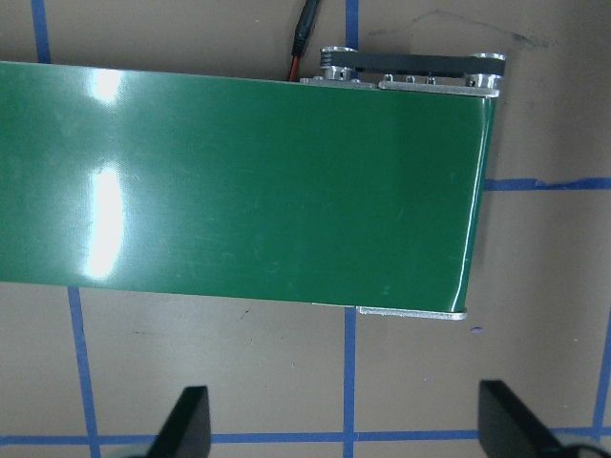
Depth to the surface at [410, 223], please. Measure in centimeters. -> about 30.9 cm
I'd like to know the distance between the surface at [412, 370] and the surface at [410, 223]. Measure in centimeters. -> about 17.2 cm
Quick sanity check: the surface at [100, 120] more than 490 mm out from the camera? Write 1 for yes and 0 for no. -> 0
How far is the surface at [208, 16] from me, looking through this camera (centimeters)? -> about 34.2 cm
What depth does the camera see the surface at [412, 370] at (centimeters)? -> about 41.1 cm
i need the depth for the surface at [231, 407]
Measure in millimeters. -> about 418 mm
